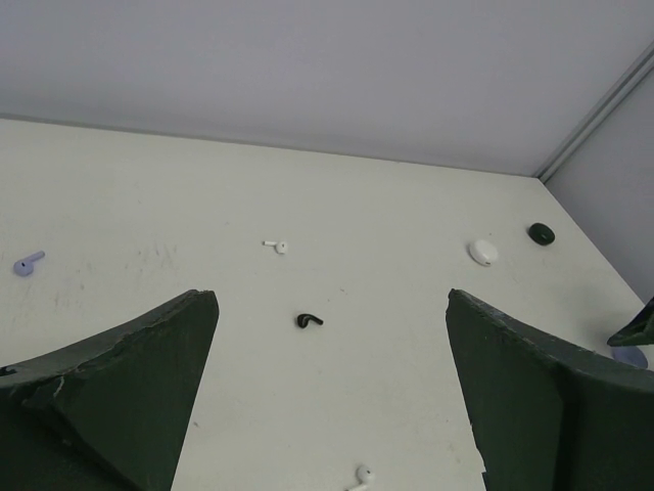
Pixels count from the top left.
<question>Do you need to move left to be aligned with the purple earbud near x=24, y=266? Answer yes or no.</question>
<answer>Yes.</answer>
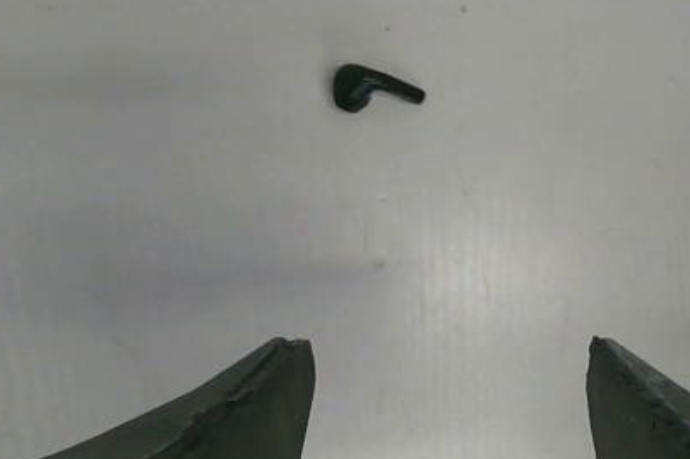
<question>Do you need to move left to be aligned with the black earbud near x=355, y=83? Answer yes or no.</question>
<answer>Yes.</answer>
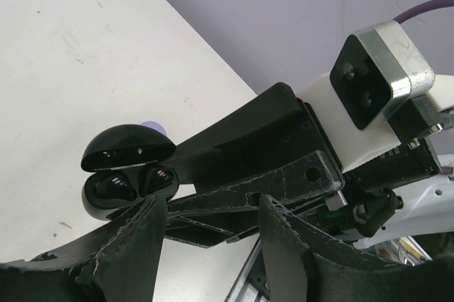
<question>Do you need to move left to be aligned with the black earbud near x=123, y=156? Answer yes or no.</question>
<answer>Yes.</answer>
